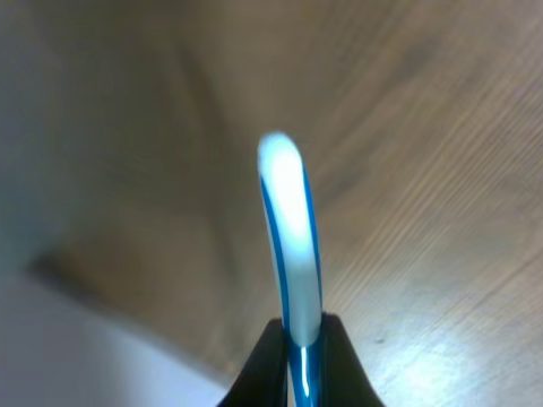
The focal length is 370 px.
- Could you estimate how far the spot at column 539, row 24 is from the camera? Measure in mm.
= 99
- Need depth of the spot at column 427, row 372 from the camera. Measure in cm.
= 19.0
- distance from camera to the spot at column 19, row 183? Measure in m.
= 0.249
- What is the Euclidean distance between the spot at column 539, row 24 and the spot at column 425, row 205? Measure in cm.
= 6.9
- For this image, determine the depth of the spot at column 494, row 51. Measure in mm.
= 107
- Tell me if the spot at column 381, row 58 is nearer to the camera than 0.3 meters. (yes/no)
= yes
